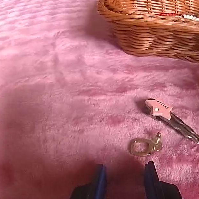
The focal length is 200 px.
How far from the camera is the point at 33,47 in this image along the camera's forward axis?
9.52 inches

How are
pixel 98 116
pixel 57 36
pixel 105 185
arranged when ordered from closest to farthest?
pixel 105 185
pixel 98 116
pixel 57 36

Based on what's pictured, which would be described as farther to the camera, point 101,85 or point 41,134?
point 101,85

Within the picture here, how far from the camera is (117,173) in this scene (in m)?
0.121

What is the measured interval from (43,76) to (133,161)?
123 mm

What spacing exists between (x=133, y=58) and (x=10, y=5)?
376mm

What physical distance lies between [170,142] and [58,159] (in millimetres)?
81

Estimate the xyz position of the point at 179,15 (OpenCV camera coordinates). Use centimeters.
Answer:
(13.1, -14.7, 29.7)

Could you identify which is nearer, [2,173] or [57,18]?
[2,173]

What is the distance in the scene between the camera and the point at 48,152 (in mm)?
134

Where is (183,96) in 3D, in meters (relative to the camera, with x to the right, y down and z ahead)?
(0.077, -0.004, 0.173)

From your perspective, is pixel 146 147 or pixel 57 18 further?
pixel 57 18

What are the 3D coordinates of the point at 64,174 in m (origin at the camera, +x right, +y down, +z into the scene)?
(-0.024, 0.048, 0.122)

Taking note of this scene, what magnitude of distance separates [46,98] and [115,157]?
0.271 ft

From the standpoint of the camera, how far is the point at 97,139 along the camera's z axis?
0.141 metres

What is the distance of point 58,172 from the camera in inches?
4.85

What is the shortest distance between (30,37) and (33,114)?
0.151 m

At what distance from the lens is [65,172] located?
123 mm

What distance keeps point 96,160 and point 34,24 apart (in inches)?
10.13

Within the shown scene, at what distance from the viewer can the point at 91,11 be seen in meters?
0.325

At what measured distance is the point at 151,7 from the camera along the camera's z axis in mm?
306

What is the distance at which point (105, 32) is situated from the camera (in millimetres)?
263

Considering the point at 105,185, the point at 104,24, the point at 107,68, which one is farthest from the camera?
the point at 104,24
